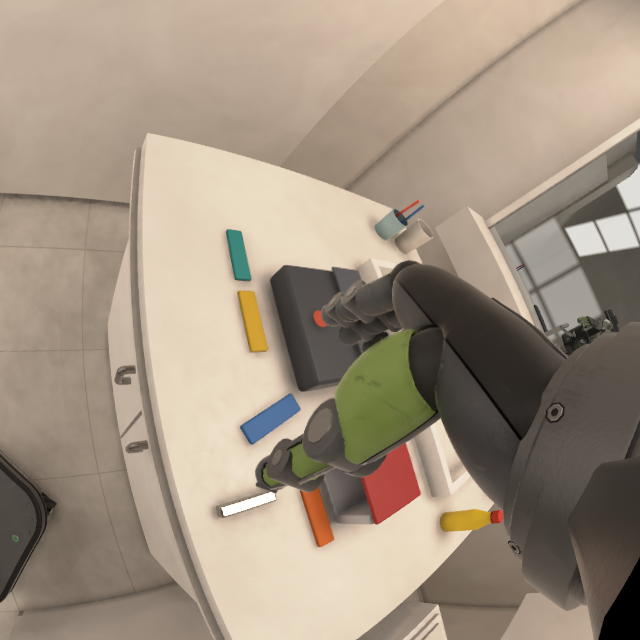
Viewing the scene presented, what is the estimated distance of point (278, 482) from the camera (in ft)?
0.424

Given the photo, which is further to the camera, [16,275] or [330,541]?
[16,275]

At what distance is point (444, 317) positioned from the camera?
89mm

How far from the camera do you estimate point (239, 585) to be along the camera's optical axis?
0.306 meters

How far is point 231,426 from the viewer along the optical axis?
15.93 inches

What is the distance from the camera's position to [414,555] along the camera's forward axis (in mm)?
486

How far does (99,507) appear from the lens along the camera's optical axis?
815mm

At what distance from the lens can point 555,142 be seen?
99.6 centimetres

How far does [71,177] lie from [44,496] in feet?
3.978

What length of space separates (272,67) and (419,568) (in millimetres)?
1476

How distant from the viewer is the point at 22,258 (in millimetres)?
936

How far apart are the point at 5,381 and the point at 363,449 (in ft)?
4.234

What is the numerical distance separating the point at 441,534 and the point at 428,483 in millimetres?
121

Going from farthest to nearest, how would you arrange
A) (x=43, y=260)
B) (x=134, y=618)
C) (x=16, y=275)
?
(x=43, y=260) → (x=16, y=275) → (x=134, y=618)

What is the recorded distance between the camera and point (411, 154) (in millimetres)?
1549

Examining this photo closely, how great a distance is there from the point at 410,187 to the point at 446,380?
170.2 cm

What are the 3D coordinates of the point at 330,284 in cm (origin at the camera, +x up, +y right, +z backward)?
(6.1, 1.8, -57.0)

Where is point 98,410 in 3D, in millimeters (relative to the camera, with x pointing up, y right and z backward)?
(-320, -783, -962)

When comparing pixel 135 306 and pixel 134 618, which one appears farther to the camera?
pixel 134 618

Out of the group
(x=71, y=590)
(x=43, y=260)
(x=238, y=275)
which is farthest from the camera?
(x=43, y=260)

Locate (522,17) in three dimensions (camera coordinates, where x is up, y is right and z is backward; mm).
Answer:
(1385, 927, -855)

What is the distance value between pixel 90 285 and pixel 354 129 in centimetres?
141.1

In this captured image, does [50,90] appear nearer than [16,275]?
Yes
